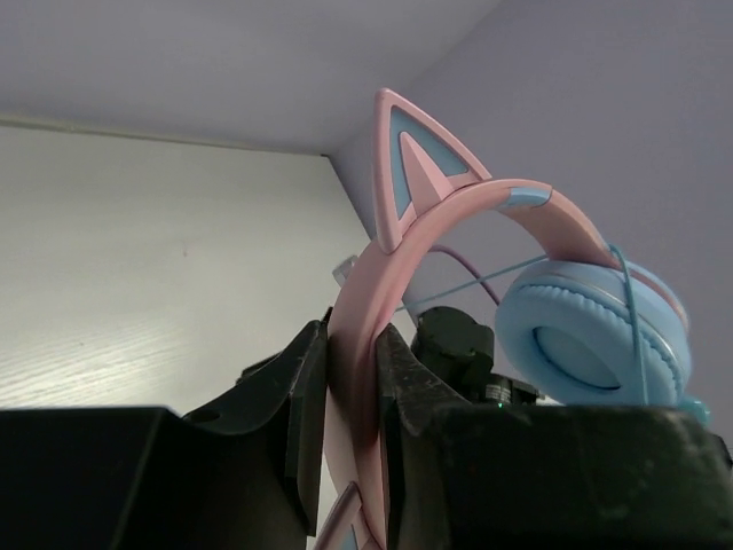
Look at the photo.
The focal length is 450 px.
Query: So how far away from us is the point at column 289, row 449 in this picture?
Result: Roughly 6.7 centimeters from the viewpoint.
Query: Is the point at column 387, row 405 farther from the camera than the point at column 370, row 20, or is it the other way around?
Result: The point at column 370, row 20, I'd say.
Query: Measure the point at column 411, row 149 to the point at column 387, row 405, straight line.
Result: Approximately 8.9 centimeters.
Query: Calculate the distance from the point at column 225, row 229 to the point at column 289, row 449.
Result: ~67.4 centimeters
Query: From the camera, how far is the point at column 411, row 149?
Result: Somewhere near 14.2 centimeters.
Query: The point at column 449, row 194 closer than 7 centimeters to the lens? Yes or no?
Result: no
